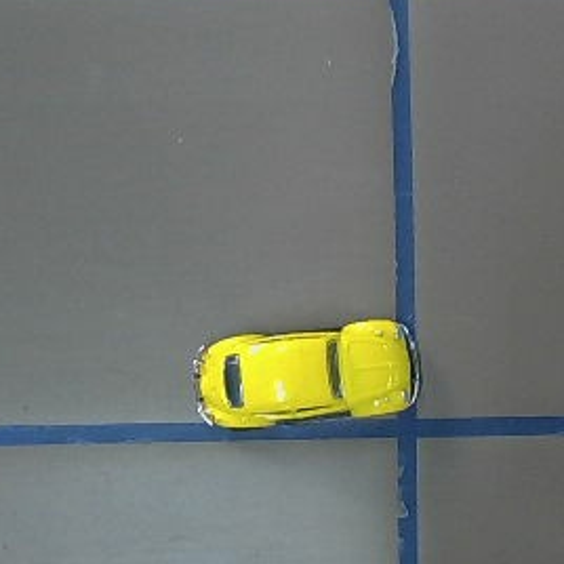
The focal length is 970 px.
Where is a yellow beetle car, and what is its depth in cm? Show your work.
Position in the image: (255, 381)
Opposite edges: (194, 386), (418, 363)
Size in the image = √((418 − 194)² + (386 − 363)²) = 225 px
Actual size ≈ 11.3 cm
Distance = focal length × actual size ÷ size in the image = 970 × 11.3 ÷ 225 = 48.7 cm
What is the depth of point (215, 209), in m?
0.506
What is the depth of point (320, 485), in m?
0.508
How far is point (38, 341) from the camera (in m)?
0.505
